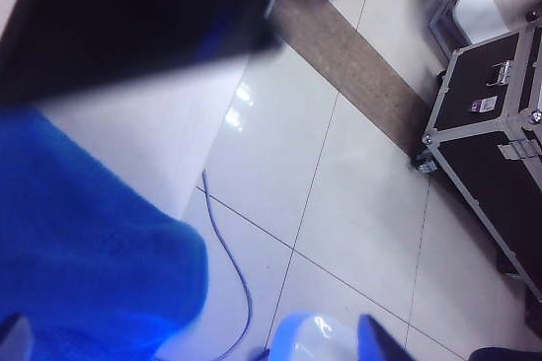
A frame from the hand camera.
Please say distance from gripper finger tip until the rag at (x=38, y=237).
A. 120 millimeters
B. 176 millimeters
A
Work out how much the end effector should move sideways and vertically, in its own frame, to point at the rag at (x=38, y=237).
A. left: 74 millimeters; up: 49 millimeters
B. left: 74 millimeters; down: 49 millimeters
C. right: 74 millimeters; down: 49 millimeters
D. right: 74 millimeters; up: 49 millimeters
B
